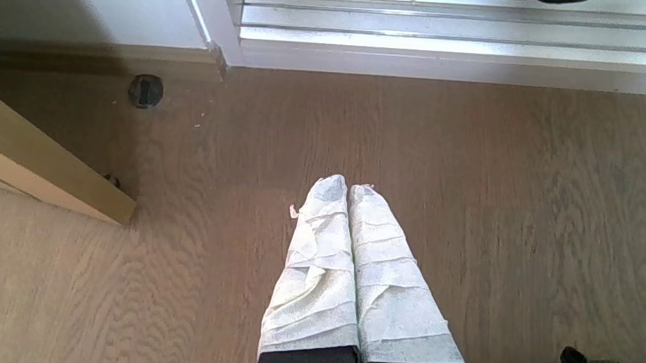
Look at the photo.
Prompt: For this image, determine the depth of point <38, 30>.
1: 736 millimeters 2: 356 millimeters
Response: 1

Prompt: As seen in the photo, which lies farther from the camera: point <36, 76> or point <538, 332>?
1: point <36, 76> 2: point <538, 332>
Response: 1

Prompt: Looking at this photo, what's the depth of point <501, 294>?
1: 707 millimeters 2: 1497 millimeters
Response: 1

Prompt: Find the real distance, not the image one, between point <170, 310> and point <33, 200>.
1: 157 millimeters 2: 596 millimeters 3: 306 millimeters
Response: 3

Prompt: How much farther away does point <336, 94> sit than point <170, 310>?
1: 121 millimeters 2: 306 millimeters 3: 193 millimeters
Response: 1

Prompt: Would point <33, 200> be more than 1500 millimeters from the camera in this shot?
1: Yes 2: No
Response: 2

Prompt: Between point <336, 94> and point <538, 332>, what's the distance?
1: 499 millimeters 2: 135 millimeters 3: 260 millimeters 4: 71 millimeters
Response: 1

